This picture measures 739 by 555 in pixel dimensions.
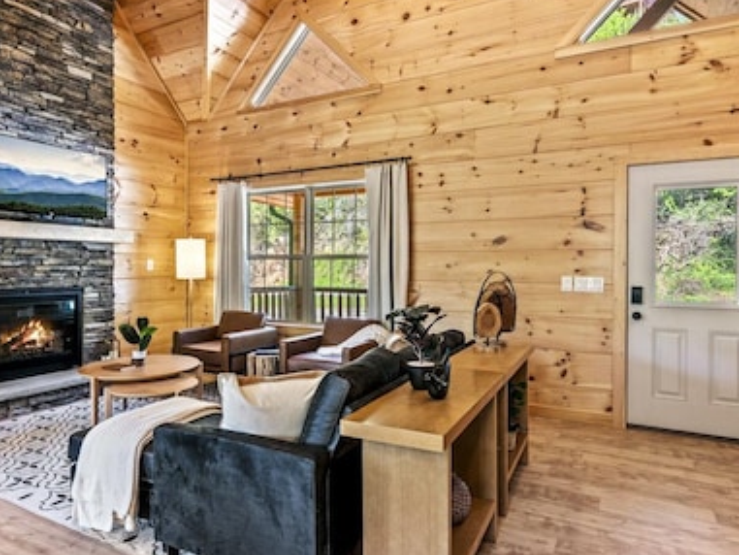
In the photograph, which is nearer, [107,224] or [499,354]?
[499,354]

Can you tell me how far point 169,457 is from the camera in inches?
80.3

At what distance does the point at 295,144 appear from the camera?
557 cm

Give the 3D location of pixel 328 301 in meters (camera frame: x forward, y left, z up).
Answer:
(5.68, 0.48, -0.26)

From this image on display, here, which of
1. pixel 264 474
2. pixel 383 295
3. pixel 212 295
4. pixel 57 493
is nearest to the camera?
pixel 264 474

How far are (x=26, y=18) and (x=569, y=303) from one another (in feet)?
18.5

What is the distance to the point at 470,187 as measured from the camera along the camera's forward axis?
467cm

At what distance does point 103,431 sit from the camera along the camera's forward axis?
2388 mm

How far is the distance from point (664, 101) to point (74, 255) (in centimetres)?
554

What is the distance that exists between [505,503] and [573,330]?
6.65 ft

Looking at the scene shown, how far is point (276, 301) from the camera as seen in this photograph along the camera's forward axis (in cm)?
601

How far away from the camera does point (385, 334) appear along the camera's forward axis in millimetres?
4583

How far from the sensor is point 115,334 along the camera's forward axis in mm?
5482

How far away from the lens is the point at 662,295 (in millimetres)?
4042

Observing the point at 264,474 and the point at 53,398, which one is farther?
the point at 53,398

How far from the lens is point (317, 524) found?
1770 millimetres

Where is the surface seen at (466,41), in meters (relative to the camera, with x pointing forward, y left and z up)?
(4.64, -0.87, 2.17)

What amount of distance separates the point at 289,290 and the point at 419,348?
3.89m

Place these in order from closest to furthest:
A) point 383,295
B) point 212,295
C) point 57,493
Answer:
point 57,493 → point 383,295 → point 212,295

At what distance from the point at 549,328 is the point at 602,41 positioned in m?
2.37

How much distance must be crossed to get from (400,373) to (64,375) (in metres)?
3.95

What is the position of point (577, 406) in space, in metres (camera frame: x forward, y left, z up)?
(4.32, -1.68, -1.05)
